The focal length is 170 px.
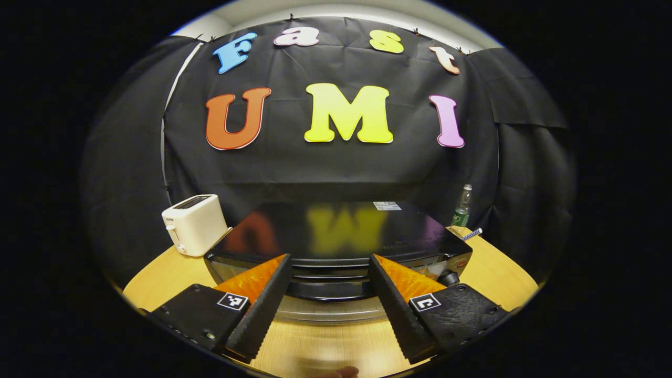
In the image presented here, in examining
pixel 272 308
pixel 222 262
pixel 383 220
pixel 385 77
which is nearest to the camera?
pixel 272 308

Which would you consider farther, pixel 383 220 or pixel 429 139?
pixel 429 139

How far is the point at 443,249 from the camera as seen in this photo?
0.503ft

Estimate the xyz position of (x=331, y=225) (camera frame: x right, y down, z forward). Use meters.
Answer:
(-0.003, 0.051, 0.226)

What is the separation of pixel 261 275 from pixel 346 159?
22.30 inches

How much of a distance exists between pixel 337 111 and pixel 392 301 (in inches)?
26.13

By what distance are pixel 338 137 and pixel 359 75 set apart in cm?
36.2

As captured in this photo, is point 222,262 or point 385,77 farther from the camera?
point 385,77

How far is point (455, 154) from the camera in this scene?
594mm

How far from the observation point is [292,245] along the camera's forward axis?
17.4 centimetres

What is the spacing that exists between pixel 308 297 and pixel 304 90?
71.9 centimetres

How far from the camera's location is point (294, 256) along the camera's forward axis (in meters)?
0.154

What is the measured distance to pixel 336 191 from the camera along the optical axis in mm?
629

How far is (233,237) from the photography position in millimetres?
180

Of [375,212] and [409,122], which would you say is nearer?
[375,212]

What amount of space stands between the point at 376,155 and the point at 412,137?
0.179 meters

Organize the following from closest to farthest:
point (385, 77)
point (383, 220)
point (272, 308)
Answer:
point (272, 308), point (383, 220), point (385, 77)

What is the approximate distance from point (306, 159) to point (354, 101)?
33.6 cm

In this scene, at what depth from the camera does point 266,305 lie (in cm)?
7.5

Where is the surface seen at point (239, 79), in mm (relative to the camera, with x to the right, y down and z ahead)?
(-411, -567, 478)

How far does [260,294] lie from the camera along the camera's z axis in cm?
7.8

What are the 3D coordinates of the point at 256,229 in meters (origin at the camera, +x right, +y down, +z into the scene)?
(-0.106, 0.056, 0.208)

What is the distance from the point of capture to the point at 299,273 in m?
0.143
